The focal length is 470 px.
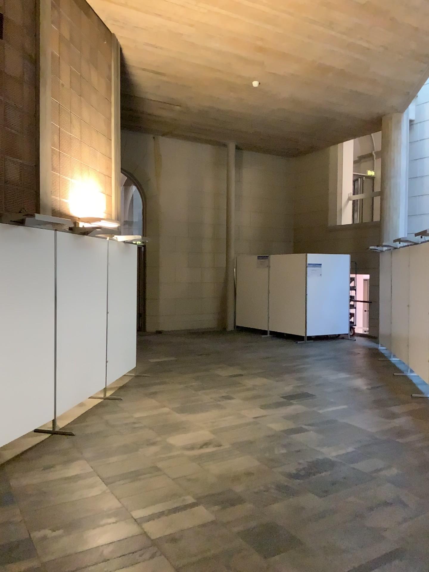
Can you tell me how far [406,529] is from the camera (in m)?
2.89

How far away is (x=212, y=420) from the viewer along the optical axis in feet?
15.8

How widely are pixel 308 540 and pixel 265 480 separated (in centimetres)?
77

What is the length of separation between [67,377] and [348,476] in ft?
9.13

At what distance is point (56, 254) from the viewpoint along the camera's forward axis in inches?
176

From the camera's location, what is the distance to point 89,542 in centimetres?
270

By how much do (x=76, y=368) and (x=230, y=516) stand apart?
2.54m

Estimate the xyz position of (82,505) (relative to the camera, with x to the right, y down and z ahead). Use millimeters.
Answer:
(-858, 1476, 3113)

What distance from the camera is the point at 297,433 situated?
446 centimetres

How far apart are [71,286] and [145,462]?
1.93 meters

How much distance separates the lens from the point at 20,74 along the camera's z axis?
4.40 m

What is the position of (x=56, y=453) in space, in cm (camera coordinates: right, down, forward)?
(-132, 145, 396)

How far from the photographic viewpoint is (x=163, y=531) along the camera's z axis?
281 centimetres

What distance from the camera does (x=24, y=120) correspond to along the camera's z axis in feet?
14.6

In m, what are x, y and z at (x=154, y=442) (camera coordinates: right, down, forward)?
(-0.53, 1.44, 4.22)

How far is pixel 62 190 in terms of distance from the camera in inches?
195
